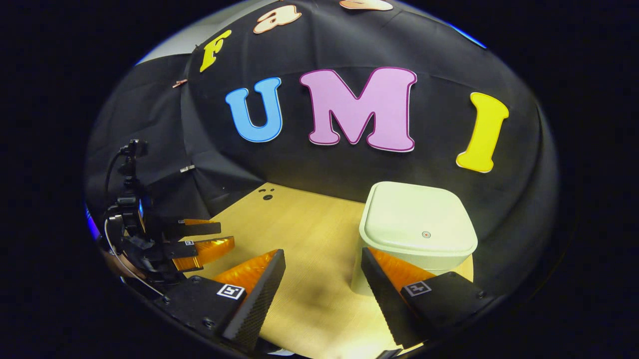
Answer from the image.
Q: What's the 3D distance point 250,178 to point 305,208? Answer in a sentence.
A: It's about 0.452 m.
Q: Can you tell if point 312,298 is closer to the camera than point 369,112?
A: yes
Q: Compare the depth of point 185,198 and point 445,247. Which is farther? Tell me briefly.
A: Farther: point 185,198
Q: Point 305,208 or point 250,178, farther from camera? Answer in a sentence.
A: Point 250,178 is farther.
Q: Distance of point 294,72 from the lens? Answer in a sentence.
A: It's 0.395 m away.
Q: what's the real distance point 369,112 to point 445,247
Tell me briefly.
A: ~0.419 m
